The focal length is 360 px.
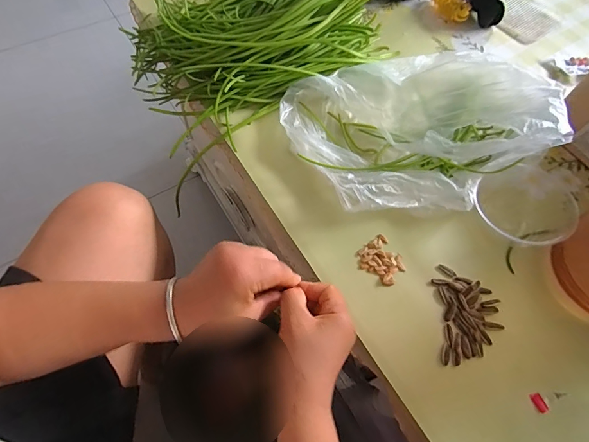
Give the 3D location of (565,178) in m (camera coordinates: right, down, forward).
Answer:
(0.366, -0.058, 0.502)

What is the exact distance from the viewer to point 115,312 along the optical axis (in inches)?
12.82

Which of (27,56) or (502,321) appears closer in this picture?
(502,321)

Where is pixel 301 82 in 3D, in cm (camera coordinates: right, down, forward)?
(0.9, -19.2, 49.6)

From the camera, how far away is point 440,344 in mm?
383

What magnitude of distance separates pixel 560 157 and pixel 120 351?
64.7 cm

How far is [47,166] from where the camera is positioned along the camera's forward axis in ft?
4.00

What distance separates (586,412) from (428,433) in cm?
15.8

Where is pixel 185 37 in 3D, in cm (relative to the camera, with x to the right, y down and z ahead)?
(-14.4, -24.2, 46.5)

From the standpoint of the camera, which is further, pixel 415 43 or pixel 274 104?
pixel 415 43

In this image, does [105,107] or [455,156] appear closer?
[455,156]

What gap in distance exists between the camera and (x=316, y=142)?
0.46 meters

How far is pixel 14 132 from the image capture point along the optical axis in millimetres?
1188

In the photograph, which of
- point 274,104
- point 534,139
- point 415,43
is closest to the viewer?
point 534,139

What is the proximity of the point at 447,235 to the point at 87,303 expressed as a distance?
39.4cm

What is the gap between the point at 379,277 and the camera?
410 mm

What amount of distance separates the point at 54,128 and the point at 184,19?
99.4 centimetres

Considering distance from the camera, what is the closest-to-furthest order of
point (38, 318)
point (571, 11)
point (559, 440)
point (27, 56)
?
1. point (38, 318)
2. point (559, 440)
3. point (571, 11)
4. point (27, 56)

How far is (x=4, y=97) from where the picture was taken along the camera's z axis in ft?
3.81

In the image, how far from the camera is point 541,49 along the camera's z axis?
62.5 centimetres

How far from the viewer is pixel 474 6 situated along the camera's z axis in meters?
0.64

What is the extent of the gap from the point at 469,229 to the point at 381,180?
0.13 m

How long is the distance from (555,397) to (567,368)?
0.125 feet
